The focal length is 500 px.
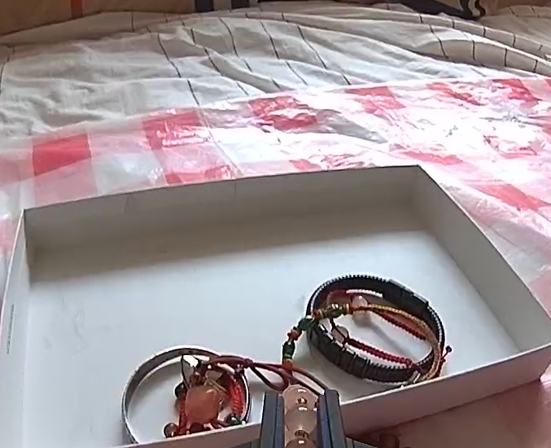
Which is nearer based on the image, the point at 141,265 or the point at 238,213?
the point at 141,265

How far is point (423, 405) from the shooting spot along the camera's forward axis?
0.738ft

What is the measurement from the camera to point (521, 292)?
275mm

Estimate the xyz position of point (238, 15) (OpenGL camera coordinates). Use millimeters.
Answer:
(-61, 334, -756)

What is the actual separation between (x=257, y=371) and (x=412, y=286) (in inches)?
4.89

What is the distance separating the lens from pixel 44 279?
297 mm

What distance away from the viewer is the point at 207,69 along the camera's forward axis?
64.1 cm

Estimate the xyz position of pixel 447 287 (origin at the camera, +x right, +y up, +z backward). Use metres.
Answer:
(0.113, -0.041, -0.316)

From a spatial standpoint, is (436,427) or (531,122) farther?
(531,122)

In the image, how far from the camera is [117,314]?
27.9 centimetres

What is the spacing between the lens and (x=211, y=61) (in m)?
0.66

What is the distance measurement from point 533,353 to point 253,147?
31.2 centimetres

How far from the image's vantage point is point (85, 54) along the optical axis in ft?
2.14

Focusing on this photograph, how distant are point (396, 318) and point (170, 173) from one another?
0.743 ft

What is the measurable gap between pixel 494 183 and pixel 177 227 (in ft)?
0.88

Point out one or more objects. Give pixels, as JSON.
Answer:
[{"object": "dark woven bracelet", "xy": [378, 333]}, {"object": "silver bangle", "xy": [166, 382]}]

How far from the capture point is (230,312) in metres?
0.29
